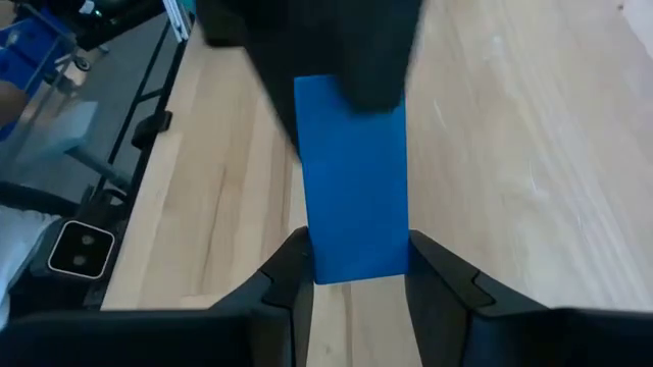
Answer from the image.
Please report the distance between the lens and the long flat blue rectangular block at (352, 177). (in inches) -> Around 3.7 inches
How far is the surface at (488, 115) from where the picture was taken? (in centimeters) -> Around 21.5 centimeters
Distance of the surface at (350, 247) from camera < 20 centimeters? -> Yes
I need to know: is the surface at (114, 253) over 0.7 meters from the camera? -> No
